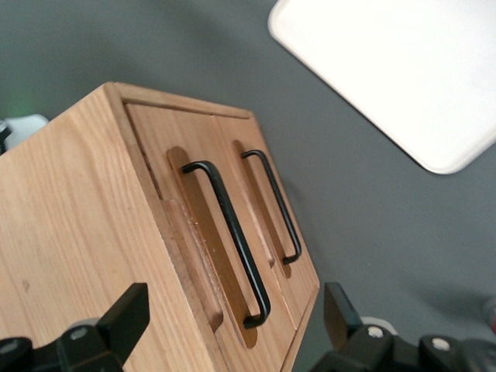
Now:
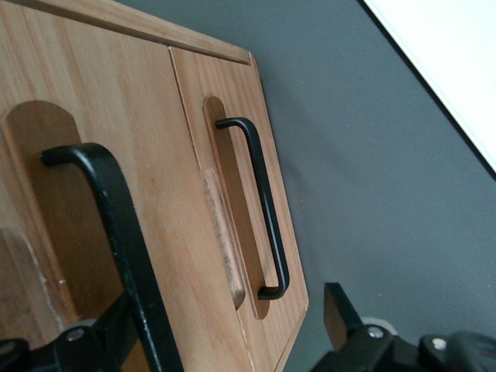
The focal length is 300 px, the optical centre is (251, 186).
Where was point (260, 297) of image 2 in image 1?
[284, 263]
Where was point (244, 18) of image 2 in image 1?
[242, 90]
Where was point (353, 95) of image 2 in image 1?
[322, 129]
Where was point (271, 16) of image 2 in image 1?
[260, 87]
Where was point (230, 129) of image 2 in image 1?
[249, 158]
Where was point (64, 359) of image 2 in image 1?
on the gripper
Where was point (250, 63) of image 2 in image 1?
[251, 118]
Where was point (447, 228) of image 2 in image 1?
[401, 205]
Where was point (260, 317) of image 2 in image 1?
[286, 276]
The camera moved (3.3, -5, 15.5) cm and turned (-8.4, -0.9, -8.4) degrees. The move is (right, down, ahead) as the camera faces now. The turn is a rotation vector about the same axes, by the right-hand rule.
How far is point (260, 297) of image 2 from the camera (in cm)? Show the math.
Same point in image 1: (284, 263)
Lens distortion: small
Corrected for the turn = (284, 263) rotated by (8.4, 0.9, 8.4) degrees = (280, 222)
Parallax in y = 222 - 297 = -75 px
Pixels from centre = 222 - 186 = 36 px
Depth = (focal length * move down - pixels from centre * move ahead) / parallax = (300 * (-5) - 36 * 15.5) / (-75) = (-1500 - 558) / (-75) = -2058 / (-75) = 27.4 cm
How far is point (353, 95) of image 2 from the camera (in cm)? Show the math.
Same point in image 1: (322, 129)
Lens distortion: small
Corrected for the turn = (322, 129) rotated by (8.4, 0.9, 8.4) degrees = (341, 94)
Parallax in x = 341 - 353 = -12 px
Pixels from centre = 341 - 251 = 90 px
Depth = (focal length * move right - pixels from centre * move ahead) / parallax = (300 * 3.3 - 90 * 15.5) / (-12) = (990 - 1395) / (-12) = -405 / (-12) = 33.8 cm
